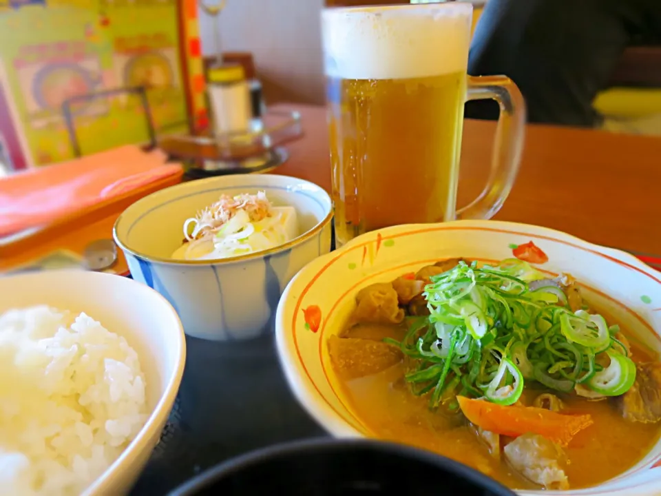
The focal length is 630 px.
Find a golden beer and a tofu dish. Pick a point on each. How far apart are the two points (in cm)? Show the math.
Golden beer: at (394, 151), depth ~ 33.0 cm
Tofu dish: at (237, 229), depth ~ 30.0 cm
Offset in the image plane ~ 8.8 cm
Depth offset = 33.0 - 30.0 = 3.0 cm
Distance = sqrt(offset in the image plane**2 + depth offset**2) = sqrt(8.8**2 + 3.0**2) = 9.3 cm
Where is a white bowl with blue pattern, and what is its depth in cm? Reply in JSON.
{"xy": [221, 280], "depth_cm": 26.4}
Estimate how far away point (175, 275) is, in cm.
26.2
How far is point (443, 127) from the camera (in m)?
0.33
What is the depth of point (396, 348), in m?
0.27
